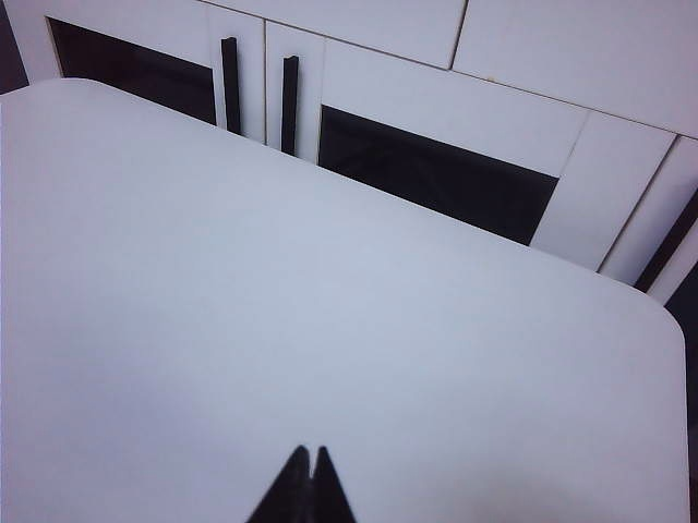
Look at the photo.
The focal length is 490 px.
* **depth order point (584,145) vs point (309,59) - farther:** Point (309,59).
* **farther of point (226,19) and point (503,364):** Point (226,19).
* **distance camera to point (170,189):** 47.1 cm.
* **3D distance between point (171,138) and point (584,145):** 41.6 cm.
